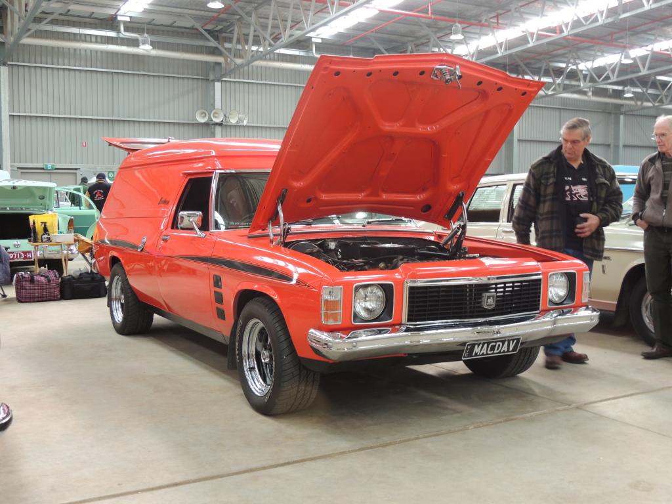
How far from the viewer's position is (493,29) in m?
18.4

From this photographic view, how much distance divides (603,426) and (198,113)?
1914 cm

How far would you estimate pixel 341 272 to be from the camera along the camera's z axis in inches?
138

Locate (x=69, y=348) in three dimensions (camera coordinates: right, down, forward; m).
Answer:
(-2.34, 0.85, 5.90)

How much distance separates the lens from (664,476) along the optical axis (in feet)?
10.1

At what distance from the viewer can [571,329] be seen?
400 cm

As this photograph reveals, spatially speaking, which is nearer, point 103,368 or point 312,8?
point 103,368

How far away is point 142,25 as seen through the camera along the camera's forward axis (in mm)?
20500

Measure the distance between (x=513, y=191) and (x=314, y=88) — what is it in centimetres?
365

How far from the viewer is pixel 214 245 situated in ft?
14.7

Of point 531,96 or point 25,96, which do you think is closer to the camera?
point 531,96

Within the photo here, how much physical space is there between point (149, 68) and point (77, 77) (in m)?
2.20

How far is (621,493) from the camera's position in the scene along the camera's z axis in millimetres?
2889

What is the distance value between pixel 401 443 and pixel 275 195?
164 centimetres

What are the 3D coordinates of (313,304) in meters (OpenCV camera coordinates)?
(-0.12, 0.27, 3.45)

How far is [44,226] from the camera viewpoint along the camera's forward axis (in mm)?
9945

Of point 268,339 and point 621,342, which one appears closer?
point 268,339

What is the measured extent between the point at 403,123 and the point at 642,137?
95.7 feet

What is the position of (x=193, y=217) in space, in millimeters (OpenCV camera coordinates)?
(-952, -230, 4484)

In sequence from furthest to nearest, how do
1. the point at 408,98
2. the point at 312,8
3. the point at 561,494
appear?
the point at 312,8 → the point at 408,98 → the point at 561,494

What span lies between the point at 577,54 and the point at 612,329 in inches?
721

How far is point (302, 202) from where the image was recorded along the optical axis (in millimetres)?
4344

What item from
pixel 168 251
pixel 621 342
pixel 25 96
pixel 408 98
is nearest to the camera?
pixel 408 98
